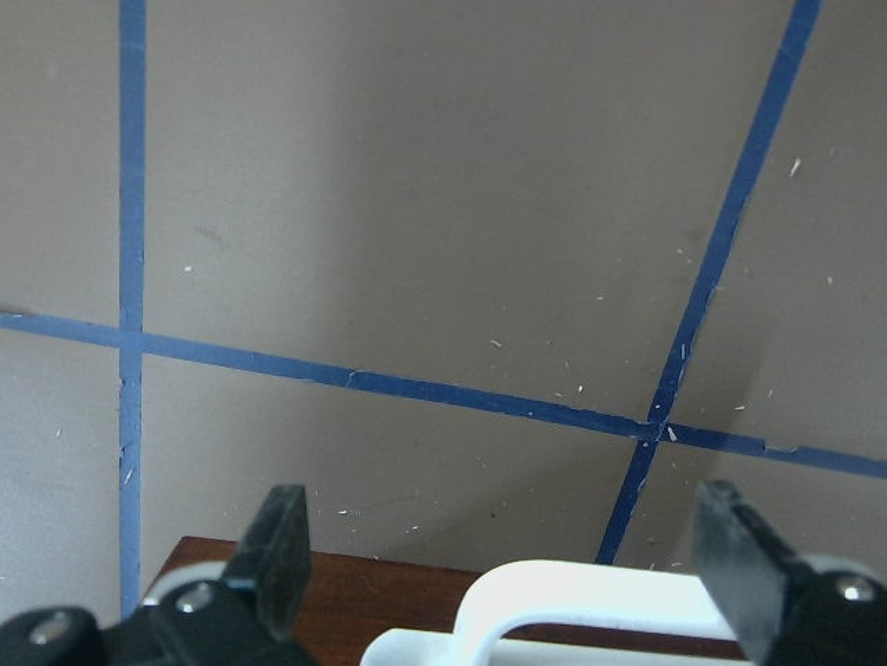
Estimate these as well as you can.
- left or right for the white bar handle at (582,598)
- Pretty sure it's right.
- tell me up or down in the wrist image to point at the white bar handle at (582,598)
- Down, in its own frame.
